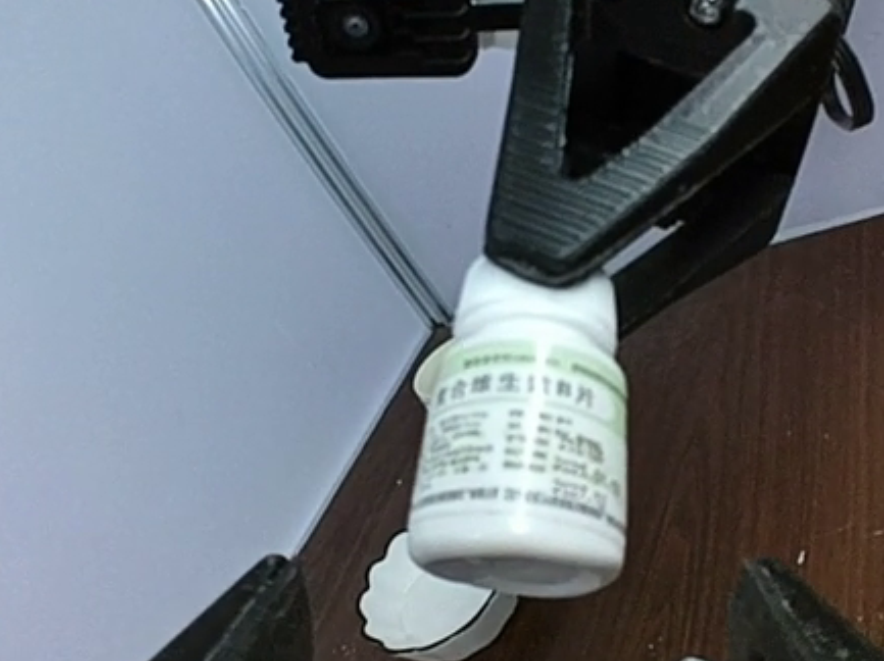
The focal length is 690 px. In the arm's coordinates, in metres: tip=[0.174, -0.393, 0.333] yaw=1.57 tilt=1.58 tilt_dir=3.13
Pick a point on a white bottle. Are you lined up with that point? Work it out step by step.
White bottle: at (521, 478)
Where the gripper would land if lowered straight down: (522, 598)
Offset right in the picture ≈ 0.014 m
Offset up in the picture ≈ -0.001 m
Picture right, in the arm's axes = (cos(yaw), sin(yaw)) = (cos(1.57), sin(1.57)) = (0.001, 1.000)
Picture up, in the arm's axes = (-sin(yaw), cos(yaw)) = (-1.000, 0.001)
Move = offset right · picture right + offset up · picture up = 0.014 · (0.001, 1.000) + (-0.001) · (-1.000, 0.001) = (0.001, 0.014) m
New position = tip + move = (0.174, -0.393) + (0.001, 0.014) = (0.175, -0.379) m
Distance to move = √(0.001² + 0.014²) = 0.014 m
Lined up (within 0.02 m)? 0.014 < 0.02, so yes
